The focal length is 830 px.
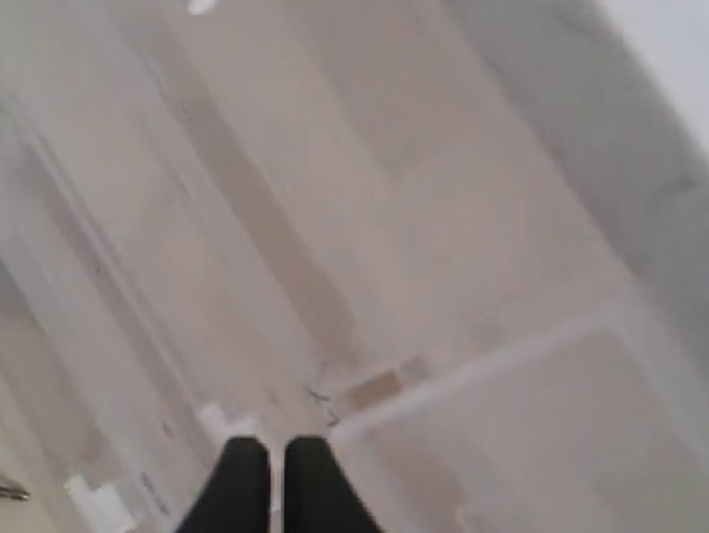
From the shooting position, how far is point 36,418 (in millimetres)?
264

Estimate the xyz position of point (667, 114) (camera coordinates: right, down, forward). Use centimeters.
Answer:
(3.6, -1.7, 9.9)

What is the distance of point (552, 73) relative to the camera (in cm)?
10.5

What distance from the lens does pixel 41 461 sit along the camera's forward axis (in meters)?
0.260

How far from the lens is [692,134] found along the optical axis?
0.099 metres

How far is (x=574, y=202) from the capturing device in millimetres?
115

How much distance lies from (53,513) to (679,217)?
22.0 cm

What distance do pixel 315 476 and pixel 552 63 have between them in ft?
0.191

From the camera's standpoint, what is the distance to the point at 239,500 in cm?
9.4

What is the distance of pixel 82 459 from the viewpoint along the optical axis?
0.267 metres

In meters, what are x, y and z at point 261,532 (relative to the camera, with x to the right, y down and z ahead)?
(-0.010, 0.028, 0.089)

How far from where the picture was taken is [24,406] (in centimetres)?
26.3

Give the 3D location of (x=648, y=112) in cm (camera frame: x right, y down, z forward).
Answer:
(3.4, -1.8, 10.0)

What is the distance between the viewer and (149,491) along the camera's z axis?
273 mm
